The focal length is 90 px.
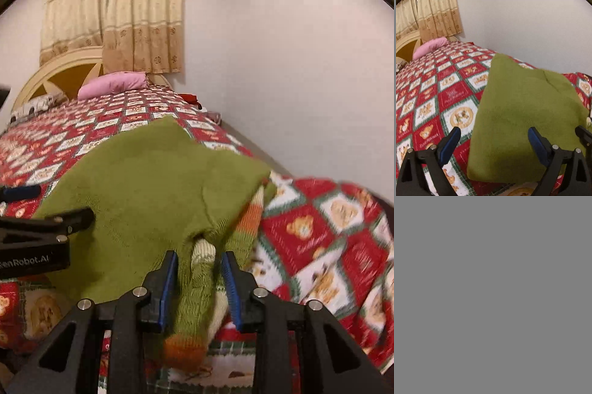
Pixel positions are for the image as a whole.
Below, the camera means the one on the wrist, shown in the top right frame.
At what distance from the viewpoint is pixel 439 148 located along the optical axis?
61 mm

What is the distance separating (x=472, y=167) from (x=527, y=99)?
0.118 meters

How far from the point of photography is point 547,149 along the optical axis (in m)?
0.060

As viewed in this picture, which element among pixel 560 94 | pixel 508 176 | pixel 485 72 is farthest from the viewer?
pixel 485 72

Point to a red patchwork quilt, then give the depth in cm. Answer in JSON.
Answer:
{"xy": [421, 105], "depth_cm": 22.1}

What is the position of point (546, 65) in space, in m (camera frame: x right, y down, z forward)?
(0.679, -0.433, 1.025)

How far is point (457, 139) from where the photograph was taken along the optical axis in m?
0.091

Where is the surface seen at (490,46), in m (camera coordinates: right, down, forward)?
(-0.078, -1.108, 1.796)

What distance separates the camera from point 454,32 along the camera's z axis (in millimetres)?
1277

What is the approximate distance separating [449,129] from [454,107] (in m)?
0.056

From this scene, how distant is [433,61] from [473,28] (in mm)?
1499

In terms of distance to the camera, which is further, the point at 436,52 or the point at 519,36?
the point at 519,36

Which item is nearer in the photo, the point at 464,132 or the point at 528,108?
the point at 528,108

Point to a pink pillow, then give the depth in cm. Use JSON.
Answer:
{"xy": [430, 47], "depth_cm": 87.7}

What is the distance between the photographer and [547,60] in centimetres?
96.5

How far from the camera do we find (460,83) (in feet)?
0.897

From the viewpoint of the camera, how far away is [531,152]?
3.42 inches

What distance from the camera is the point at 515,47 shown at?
1.304m

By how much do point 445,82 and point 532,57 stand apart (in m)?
1.225
